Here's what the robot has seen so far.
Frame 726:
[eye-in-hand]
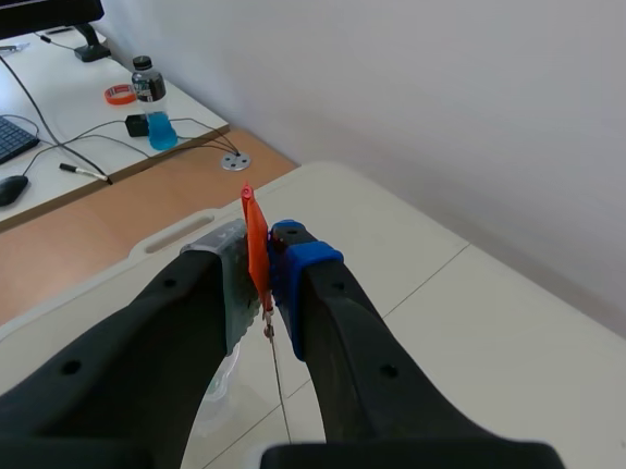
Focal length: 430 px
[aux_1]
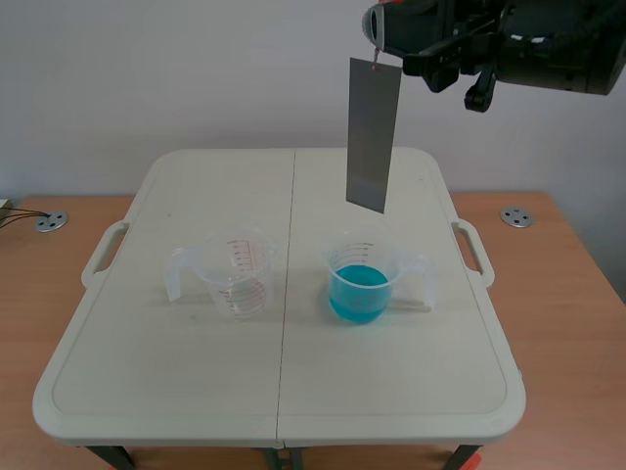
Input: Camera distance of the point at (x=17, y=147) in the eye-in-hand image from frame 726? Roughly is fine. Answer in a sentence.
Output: From the lens, the point at (x=17, y=147) in the eye-in-hand image from frame 726 is about 1037 millimetres away.
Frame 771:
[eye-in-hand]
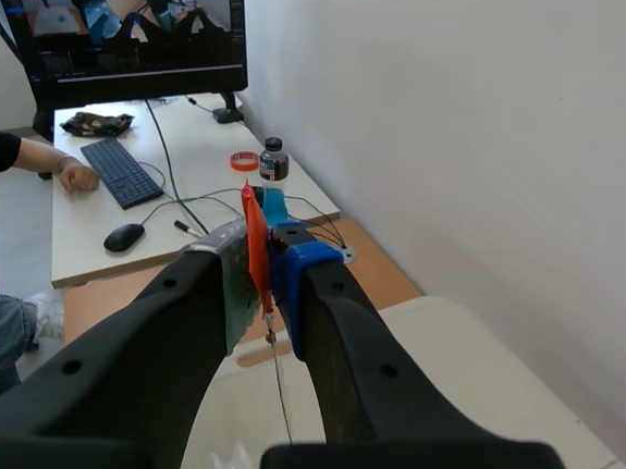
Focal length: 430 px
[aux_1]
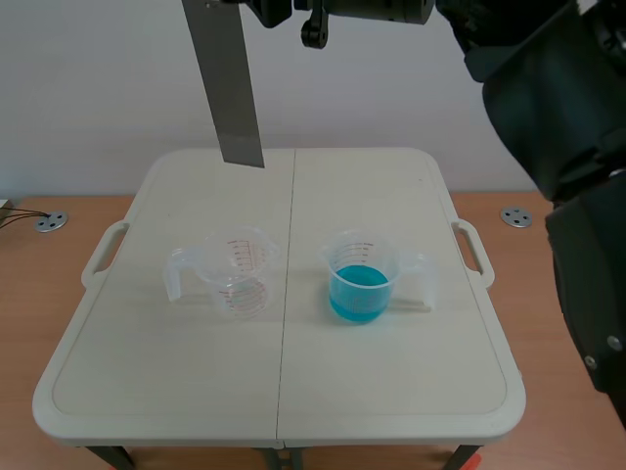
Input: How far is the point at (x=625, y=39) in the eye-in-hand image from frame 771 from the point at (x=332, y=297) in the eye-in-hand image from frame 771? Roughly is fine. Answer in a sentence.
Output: The vector from the point at (x=625, y=39) in the eye-in-hand image from frame 771 to the point at (x=332, y=297) in the eye-in-hand image from frame 771 has a length of 568 millimetres.
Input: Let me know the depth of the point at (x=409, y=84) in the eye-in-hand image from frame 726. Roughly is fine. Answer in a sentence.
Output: From the lens, the point at (x=409, y=84) in the eye-in-hand image from frame 726 is about 679 millimetres away.
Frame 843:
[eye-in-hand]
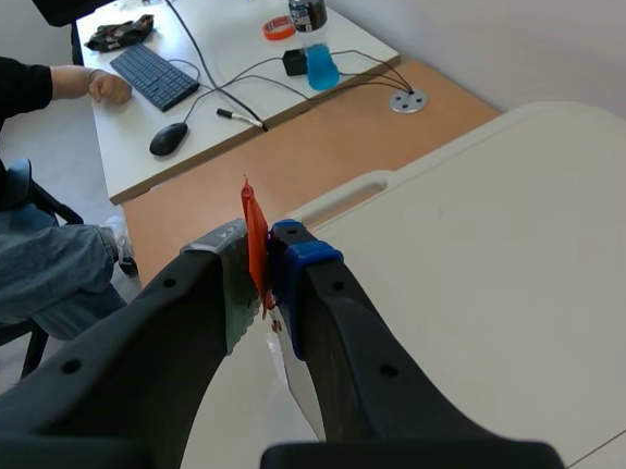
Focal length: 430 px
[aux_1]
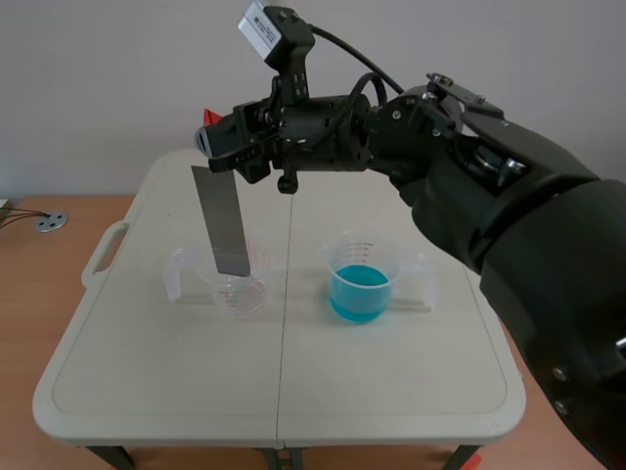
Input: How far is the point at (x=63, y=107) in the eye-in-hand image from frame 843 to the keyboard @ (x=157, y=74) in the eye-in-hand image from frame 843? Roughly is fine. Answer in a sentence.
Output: Taking depth into account, the point at (x=63, y=107) in the eye-in-hand image from frame 843 and the keyboard @ (x=157, y=74) in the eye-in-hand image from frame 843 are 1980 millimetres apart.
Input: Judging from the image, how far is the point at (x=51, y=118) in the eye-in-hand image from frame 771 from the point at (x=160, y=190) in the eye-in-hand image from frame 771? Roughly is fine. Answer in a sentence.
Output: Going straight from the point at (x=51, y=118) in the eye-in-hand image from frame 771 to the point at (x=160, y=190) in the eye-in-hand image from frame 771 covers 1322 millimetres.
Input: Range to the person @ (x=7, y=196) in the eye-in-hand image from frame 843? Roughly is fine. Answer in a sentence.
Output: From the lens, the person @ (x=7, y=196) in the eye-in-hand image from frame 843 is about 1087 millimetres away.
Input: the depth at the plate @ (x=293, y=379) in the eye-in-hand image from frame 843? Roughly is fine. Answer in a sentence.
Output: The distance between the lens and the plate @ (x=293, y=379) in the eye-in-hand image from frame 843 is 330 millimetres.
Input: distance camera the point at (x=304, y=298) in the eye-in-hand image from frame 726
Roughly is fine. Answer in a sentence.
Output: Relative to the camera, the point at (x=304, y=298) in the eye-in-hand image from frame 726 sits at a depth of 101 millimetres.
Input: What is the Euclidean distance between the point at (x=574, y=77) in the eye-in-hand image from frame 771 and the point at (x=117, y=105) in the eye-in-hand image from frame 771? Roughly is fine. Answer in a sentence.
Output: The actual distance between the point at (x=574, y=77) in the eye-in-hand image from frame 771 and the point at (x=117, y=105) in the eye-in-hand image from frame 771 is close to 1576 millimetres.
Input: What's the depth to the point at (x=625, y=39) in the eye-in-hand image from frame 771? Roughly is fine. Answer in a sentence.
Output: Along the camera's viewing axis, the point at (x=625, y=39) in the eye-in-hand image from frame 771 is 472 millimetres out.
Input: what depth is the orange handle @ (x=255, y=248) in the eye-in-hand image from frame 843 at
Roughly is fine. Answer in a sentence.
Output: In camera coordinates, the orange handle @ (x=255, y=248) in the eye-in-hand image from frame 843 has a depth of 114 millimetres.
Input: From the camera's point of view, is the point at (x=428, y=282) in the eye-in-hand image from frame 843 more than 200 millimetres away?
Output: yep
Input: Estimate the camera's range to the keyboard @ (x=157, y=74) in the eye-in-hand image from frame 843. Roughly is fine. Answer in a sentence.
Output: The keyboard @ (x=157, y=74) in the eye-in-hand image from frame 843 sits 1103 millimetres from the camera.
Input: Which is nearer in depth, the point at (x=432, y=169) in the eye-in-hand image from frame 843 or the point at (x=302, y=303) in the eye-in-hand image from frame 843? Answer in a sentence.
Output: Out of the point at (x=432, y=169) in the eye-in-hand image from frame 843 and the point at (x=302, y=303) in the eye-in-hand image from frame 843, closest to the camera is the point at (x=302, y=303) in the eye-in-hand image from frame 843.
